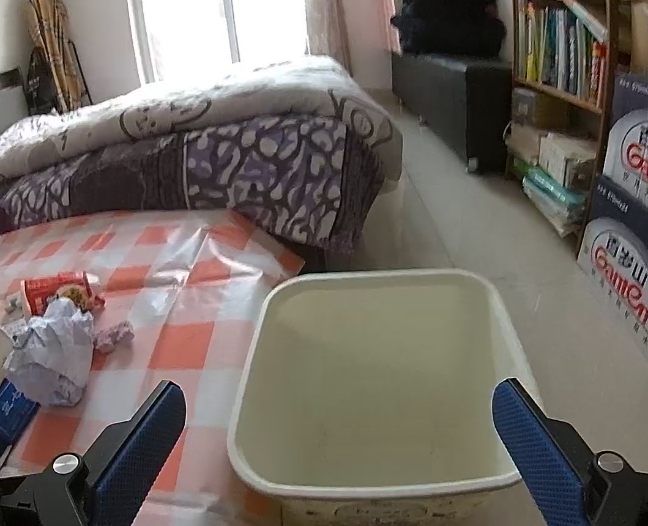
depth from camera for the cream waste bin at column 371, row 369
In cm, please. roughly 42.8 centimetres
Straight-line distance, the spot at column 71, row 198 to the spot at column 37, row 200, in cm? roughly 11.4 centimetres
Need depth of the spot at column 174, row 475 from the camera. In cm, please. roughly 21.7 centimetres
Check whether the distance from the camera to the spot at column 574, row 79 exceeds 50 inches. no
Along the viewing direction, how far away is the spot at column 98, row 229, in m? roughly 0.561 metres
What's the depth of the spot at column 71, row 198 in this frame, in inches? roughly 24.7 inches
